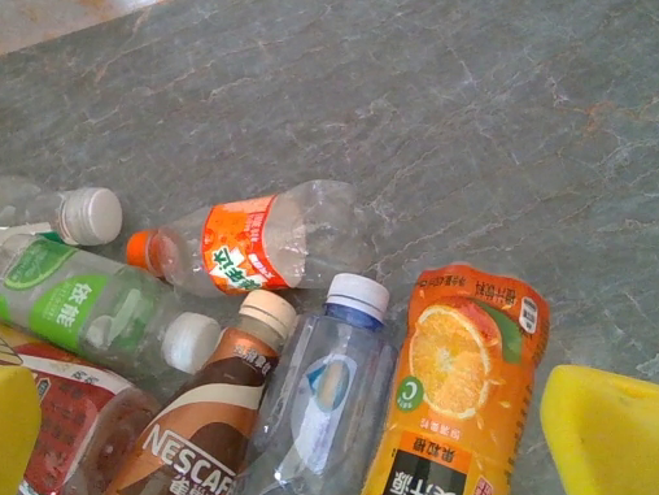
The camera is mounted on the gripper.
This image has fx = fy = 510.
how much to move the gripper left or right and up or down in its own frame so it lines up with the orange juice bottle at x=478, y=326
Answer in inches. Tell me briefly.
Shift 3.2 inches right and 2.9 inches down.
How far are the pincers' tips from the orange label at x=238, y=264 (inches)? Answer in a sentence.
The orange label at x=238, y=264 is located 7.6 inches from the end effector's fingertips.
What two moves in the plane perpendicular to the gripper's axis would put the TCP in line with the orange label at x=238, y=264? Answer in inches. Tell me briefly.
You'd move 1.1 inches left and 3.3 inches down.
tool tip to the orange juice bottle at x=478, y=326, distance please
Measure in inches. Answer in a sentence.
The gap between the jaw tips and the orange juice bottle at x=478, y=326 is about 6.0 inches.
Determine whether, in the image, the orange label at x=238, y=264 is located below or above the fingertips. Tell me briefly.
The orange label at x=238, y=264 appears above the fingertips in the image.
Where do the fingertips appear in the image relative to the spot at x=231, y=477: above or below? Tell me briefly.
The fingertips appear above the spot at x=231, y=477 in the image.
